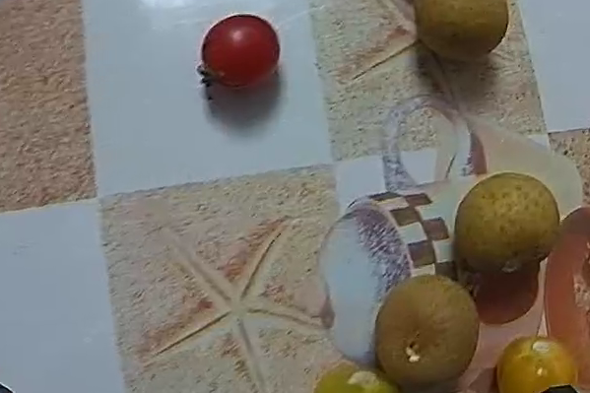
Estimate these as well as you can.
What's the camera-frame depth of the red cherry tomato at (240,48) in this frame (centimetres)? Around 14.6cm
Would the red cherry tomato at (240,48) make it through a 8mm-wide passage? Nope
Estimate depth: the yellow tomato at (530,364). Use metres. Around 0.141m
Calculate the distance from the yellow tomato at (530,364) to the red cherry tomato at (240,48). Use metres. Around 0.108m
